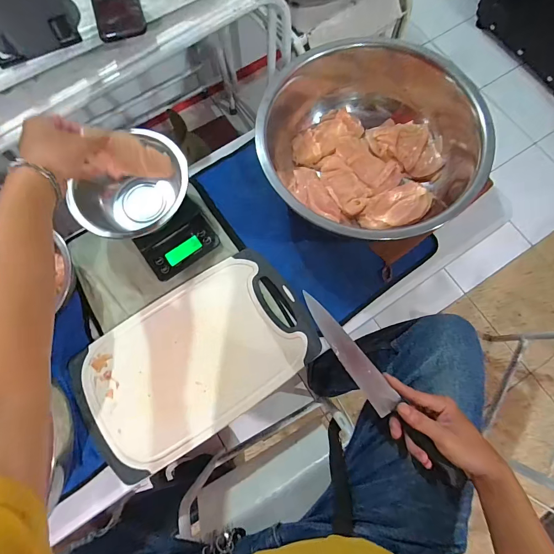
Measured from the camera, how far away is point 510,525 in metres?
0.361

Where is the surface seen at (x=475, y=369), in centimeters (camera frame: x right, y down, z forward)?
(29.2, 13.6, 49.0)

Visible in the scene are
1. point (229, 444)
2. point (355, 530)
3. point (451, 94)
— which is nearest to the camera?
point (355, 530)

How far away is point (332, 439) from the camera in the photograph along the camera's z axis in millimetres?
575

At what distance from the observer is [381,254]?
600 mm

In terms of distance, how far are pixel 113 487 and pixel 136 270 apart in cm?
34.1

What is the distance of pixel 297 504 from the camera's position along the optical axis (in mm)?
535

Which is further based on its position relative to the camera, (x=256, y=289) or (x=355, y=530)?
(x=256, y=289)

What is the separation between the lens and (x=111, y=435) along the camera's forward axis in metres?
0.521

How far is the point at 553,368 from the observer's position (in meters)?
1.047

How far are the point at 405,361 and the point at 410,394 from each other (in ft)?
0.285

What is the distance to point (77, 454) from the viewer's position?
1.668 ft

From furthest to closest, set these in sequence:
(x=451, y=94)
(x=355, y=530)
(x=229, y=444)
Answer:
(x=229, y=444) → (x=451, y=94) → (x=355, y=530)

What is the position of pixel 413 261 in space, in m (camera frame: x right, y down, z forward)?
(0.249, -0.028, 0.607)

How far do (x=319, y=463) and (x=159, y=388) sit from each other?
29.2 cm

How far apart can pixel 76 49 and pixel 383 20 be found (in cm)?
76.0

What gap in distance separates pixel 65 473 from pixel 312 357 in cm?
40.1

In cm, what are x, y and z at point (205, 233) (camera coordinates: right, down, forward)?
(-13.1, -7.9, 60.8)

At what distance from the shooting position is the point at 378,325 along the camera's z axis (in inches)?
41.32

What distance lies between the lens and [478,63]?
144.8 cm

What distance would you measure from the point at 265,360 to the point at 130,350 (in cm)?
22.6

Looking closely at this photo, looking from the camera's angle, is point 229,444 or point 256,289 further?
point 229,444

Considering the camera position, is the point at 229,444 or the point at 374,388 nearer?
the point at 374,388
